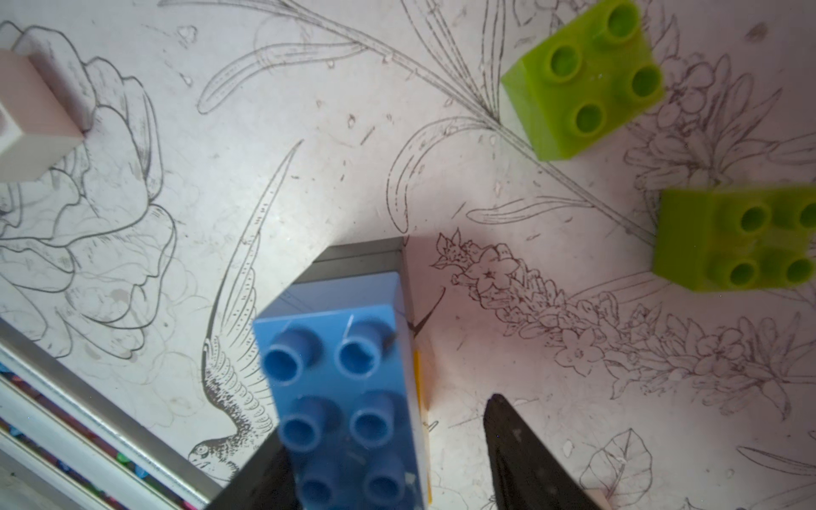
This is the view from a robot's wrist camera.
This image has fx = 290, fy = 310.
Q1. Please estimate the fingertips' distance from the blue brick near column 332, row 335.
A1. Around 50 mm, I'd say.

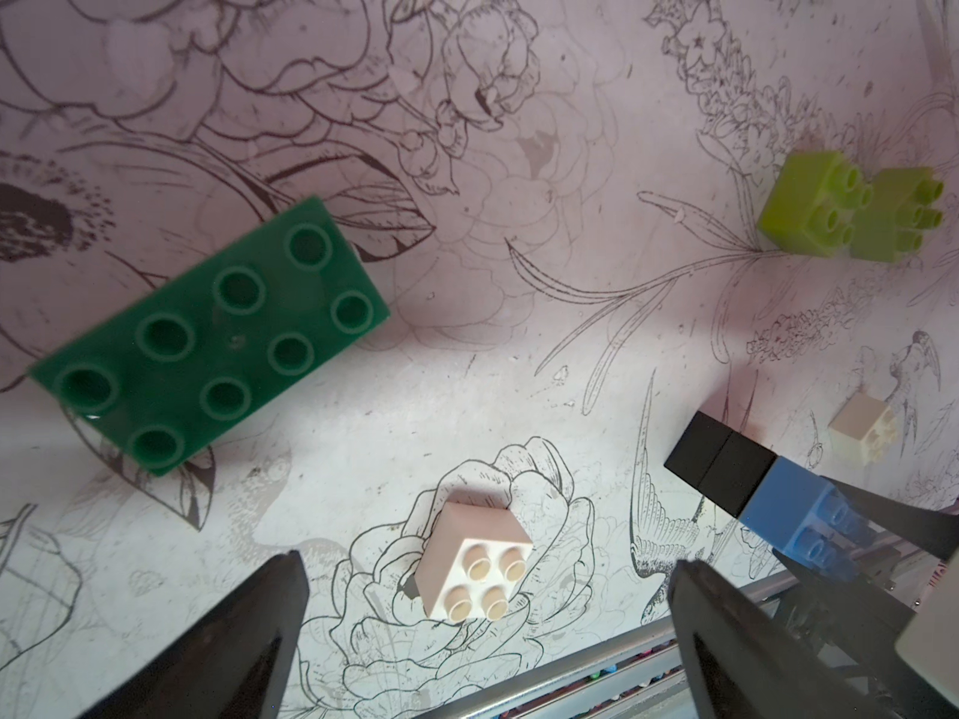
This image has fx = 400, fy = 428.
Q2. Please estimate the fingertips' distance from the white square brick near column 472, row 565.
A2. Around 44 mm, I'd say.

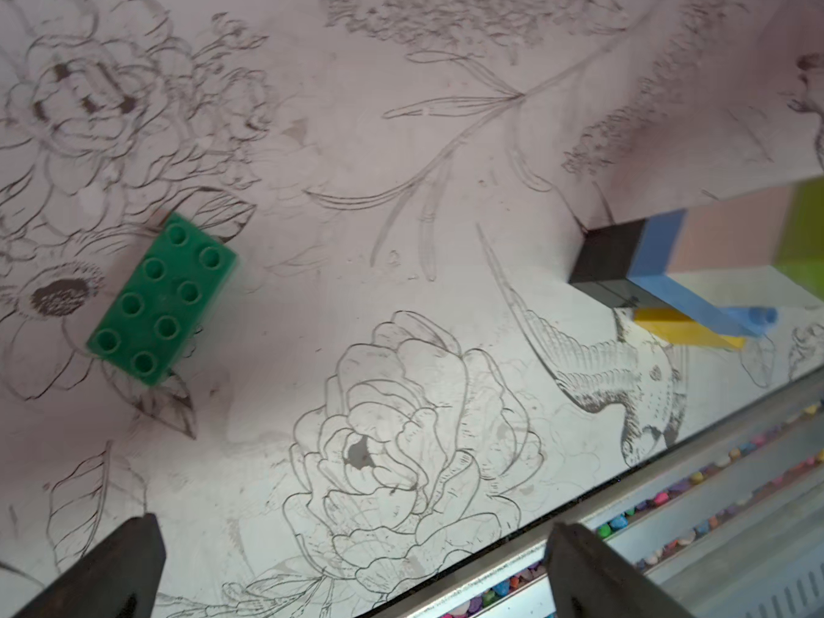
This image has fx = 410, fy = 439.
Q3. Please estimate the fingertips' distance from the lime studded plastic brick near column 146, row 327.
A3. Around 120 mm, I'd say.

